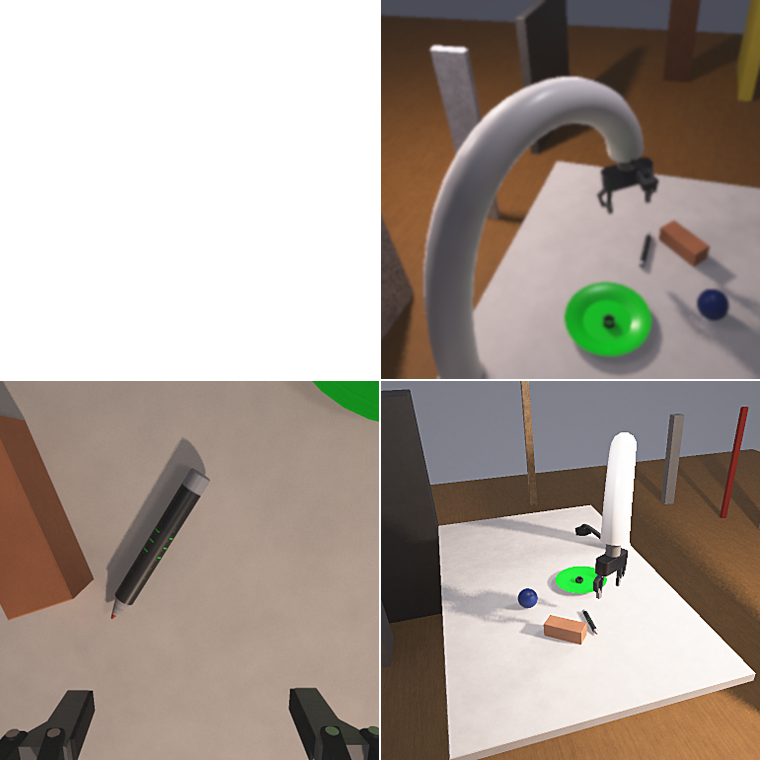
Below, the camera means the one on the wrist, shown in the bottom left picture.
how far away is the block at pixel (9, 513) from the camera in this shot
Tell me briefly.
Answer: Roughly 23.1 centimeters from the viewpoint.
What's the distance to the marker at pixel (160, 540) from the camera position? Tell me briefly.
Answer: 26.0 centimeters or so.
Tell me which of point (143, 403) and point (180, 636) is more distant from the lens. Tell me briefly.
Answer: Point (180, 636) is the more distant one.
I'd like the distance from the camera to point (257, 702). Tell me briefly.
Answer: Around 30.6 centimeters.
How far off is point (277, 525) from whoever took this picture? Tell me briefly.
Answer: 26.6 centimeters.
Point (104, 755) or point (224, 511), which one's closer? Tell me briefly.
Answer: Closer: point (224, 511)
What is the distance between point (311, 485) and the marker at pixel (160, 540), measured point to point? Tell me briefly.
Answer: My estimate is 10.6 centimeters.
